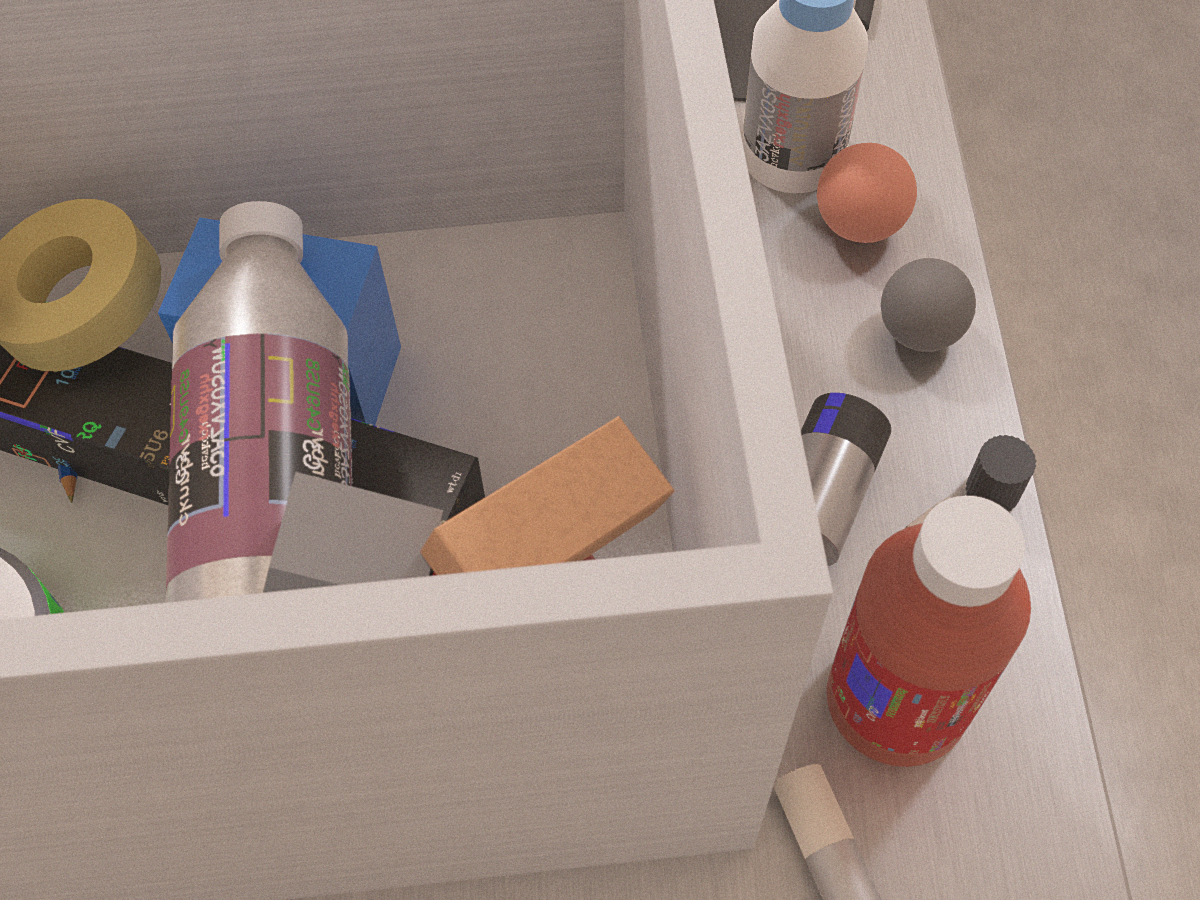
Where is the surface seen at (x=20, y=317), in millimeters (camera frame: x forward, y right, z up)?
(545, -219, 50)

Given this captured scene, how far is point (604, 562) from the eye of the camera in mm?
321

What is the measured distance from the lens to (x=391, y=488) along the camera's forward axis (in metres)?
0.534

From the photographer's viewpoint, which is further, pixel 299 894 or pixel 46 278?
pixel 46 278

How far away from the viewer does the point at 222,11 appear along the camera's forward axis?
52.3 centimetres

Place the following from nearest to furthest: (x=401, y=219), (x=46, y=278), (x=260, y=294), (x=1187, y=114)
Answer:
(x=260, y=294) < (x=46, y=278) < (x=401, y=219) < (x=1187, y=114)

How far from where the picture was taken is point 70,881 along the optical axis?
0.453 metres

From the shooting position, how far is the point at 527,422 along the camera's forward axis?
592mm

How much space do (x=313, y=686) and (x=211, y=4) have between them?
29.5 cm

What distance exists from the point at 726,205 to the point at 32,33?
29.7 cm

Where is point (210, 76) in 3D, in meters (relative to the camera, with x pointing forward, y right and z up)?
(0.550, -0.149, 0.143)

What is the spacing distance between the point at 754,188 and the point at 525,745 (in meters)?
0.347

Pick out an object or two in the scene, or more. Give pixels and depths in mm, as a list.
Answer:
- ball [928, 304]: 579 mm
- bottle [251, 405]: 470 mm

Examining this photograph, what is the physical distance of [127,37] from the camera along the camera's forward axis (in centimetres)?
52.9

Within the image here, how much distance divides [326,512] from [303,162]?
0.224 meters

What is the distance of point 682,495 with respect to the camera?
0.499 m

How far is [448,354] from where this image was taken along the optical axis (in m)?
0.609

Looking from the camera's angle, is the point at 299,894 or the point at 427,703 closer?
the point at 427,703
